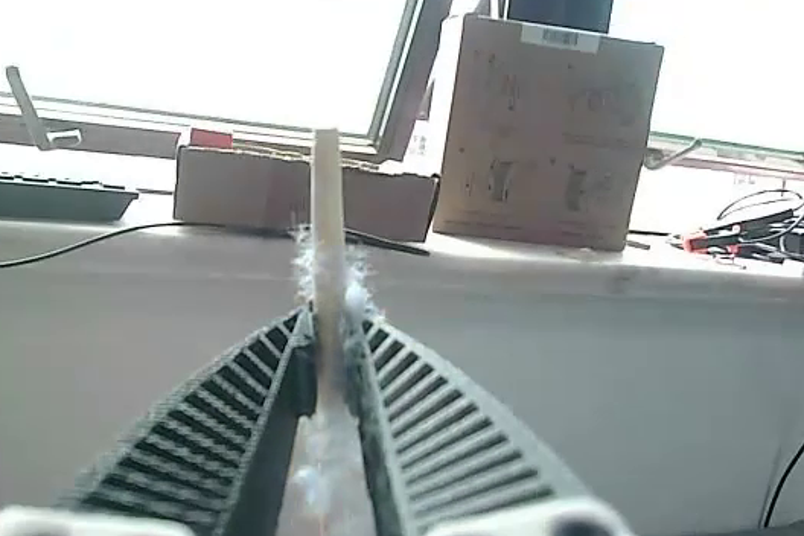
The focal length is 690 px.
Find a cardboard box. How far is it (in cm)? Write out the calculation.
Location: (544, 107)
Opposite edges: (431, 119), (643, 152)
Apparent span = sqrt((643 - 431)**2 + (152 - 119)**2) = 215 px
Real span ~ 17.9 cm
Depth = focal length * real span / apparent span = 690 * 17.9 / 215 = 57.4 cm
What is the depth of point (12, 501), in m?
0.465
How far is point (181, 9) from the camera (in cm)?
75.3
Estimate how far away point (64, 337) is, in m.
0.450
